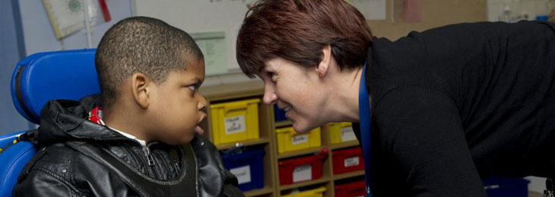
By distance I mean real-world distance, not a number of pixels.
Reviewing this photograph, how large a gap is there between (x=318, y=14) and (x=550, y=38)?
1.57 feet

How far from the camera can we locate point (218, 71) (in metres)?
3.00

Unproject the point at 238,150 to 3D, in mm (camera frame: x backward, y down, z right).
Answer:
(-2857, 279, -212)

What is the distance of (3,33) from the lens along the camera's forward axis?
2361 mm

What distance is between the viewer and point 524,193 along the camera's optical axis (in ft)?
10.4

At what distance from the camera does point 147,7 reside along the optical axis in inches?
108

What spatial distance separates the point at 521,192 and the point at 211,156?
95.7 inches

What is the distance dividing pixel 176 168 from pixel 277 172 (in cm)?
153

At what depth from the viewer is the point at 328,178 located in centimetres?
302

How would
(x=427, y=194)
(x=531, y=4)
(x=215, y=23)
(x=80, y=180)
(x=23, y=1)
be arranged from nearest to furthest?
(x=427, y=194)
(x=80, y=180)
(x=23, y=1)
(x=215, y=23)
(x=531, y=4)

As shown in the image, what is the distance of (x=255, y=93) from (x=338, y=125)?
0.56 m

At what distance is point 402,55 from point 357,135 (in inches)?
15.9

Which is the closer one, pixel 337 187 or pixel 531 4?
pixel 337 187

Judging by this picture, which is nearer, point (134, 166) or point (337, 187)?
point (134, 166)

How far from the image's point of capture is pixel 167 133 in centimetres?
130

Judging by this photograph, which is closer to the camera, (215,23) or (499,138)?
(499,138)

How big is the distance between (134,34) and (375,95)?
0.63 meters

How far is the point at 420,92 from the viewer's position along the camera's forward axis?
936mm

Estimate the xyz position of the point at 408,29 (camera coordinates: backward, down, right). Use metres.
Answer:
(-3.60, -0.47, 0.89)

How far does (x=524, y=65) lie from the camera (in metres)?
1.05

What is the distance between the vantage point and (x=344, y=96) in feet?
3.73

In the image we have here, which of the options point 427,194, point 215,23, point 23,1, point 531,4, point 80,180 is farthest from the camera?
point 531,4

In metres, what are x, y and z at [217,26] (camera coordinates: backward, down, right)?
(-2.96, -0.40, -0.33)
